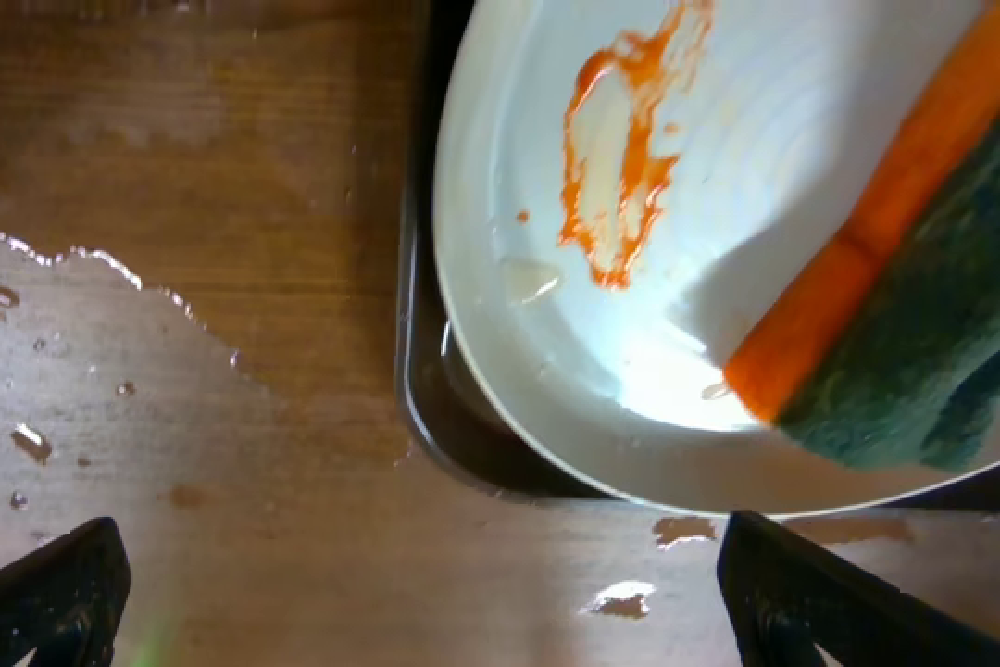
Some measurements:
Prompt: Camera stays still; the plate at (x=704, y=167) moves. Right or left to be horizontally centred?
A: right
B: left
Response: B

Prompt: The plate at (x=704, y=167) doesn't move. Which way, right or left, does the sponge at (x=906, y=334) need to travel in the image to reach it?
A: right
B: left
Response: B

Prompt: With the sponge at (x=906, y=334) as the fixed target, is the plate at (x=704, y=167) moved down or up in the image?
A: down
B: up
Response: A

